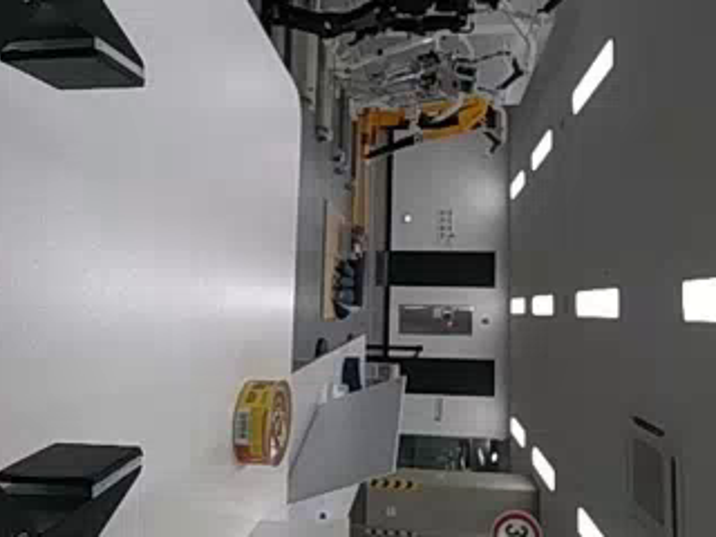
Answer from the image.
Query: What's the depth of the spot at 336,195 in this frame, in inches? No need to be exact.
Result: 194 inches
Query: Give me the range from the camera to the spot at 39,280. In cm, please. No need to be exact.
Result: 23 centimetres
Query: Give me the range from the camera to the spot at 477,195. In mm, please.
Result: 10213 millimetres
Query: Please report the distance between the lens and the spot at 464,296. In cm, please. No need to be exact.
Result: 1003 centimetres
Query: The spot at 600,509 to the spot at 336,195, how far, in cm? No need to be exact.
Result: 410 centimetres
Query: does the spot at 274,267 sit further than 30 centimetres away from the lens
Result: yes
